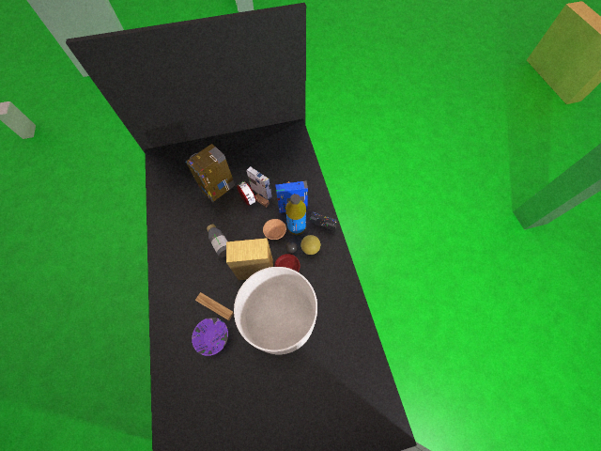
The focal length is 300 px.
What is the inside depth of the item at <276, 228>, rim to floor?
~2.4 centimeters
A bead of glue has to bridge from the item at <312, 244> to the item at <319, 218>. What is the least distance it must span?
~6.1 centimeters
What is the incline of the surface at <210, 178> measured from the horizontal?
~90°
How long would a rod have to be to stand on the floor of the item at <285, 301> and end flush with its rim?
~15.4 centimeters
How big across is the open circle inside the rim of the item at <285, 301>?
~21.7 centimeters
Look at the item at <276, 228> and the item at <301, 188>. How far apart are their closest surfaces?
~4.0 centimeters
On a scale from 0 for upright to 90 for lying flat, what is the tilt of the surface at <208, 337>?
~88°
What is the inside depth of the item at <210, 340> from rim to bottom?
~2.9 centimeters
